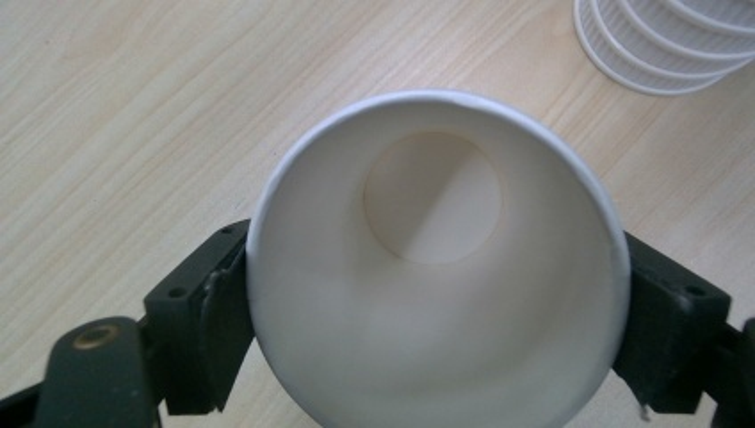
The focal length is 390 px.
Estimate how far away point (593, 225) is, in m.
0.075
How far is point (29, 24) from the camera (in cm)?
19.3
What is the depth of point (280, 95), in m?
0.185
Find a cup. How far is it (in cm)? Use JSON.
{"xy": [438, 259], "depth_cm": 14.0}
